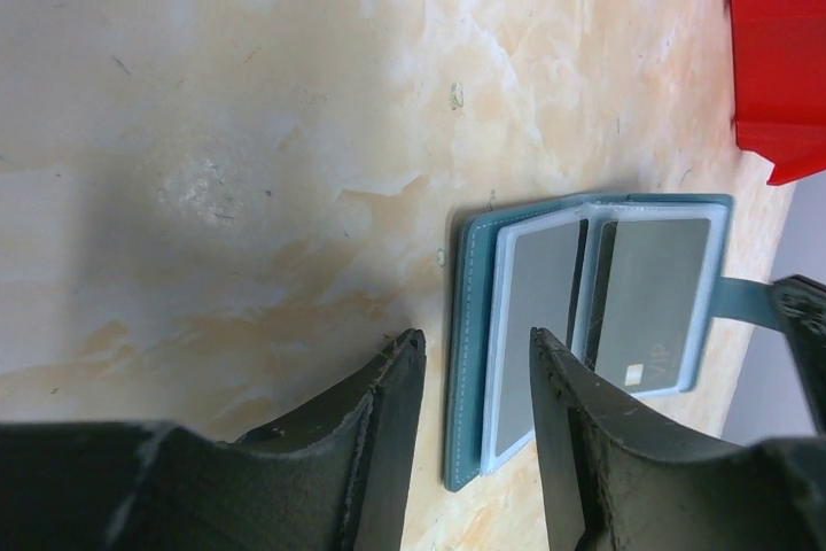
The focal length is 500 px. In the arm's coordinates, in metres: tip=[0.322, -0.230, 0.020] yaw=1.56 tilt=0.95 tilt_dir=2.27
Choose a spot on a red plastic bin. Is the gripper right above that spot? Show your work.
Red plastic bin: at (812, 45)
Where the gripper would land: (436, 325)
Offset right in the image ≈ 0.252 m
Offset up in the image ≈ 0.103 m
Image right, in the arm's axes = (cos(yaw), sin(yaw)) = (cos(1.56), sin(1.56)) = (0.011, 1.000)
Image up, in the arm's axes = (-sin(yaw), cos(yaw)) = (-1.000, 0.011)
Move = offset right * image right + offset up * image up = 0.252 * (0.011, 1.000) + 0.103 * (-1.000, 0.011) = (-0.100, 0.253) m
Goal = tip + move = (0.322, -0.230) + (-0.100, 0.253) = (0.222, 0.023) m
Length of the move = sqrt((-0.100)^2 + 0.253^2) = 0.272 m
Lined up (within 0.02 m)? 0.272 >= 0.02, so no
